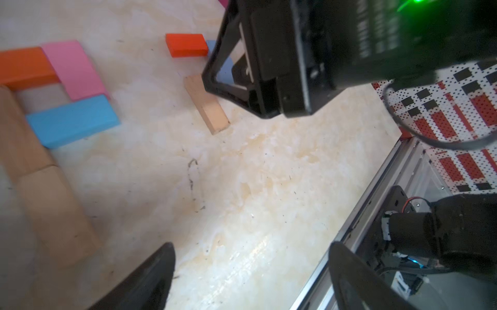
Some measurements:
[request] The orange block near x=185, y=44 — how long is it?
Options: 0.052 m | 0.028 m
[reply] 0.052 m
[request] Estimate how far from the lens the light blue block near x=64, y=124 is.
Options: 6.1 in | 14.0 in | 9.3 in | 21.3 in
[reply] 6.1 in
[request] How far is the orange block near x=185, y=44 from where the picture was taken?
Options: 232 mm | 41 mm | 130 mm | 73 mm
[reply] 232 mm
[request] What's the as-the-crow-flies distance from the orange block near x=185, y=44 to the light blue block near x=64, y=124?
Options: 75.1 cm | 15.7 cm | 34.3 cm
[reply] 15.7 cm
